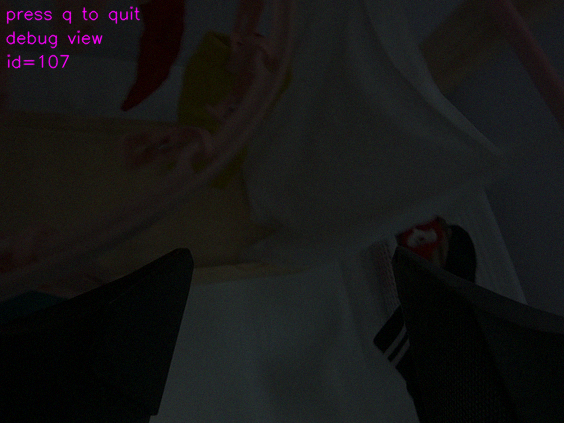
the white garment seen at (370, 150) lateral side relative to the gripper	right
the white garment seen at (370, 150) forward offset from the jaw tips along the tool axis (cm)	17.3
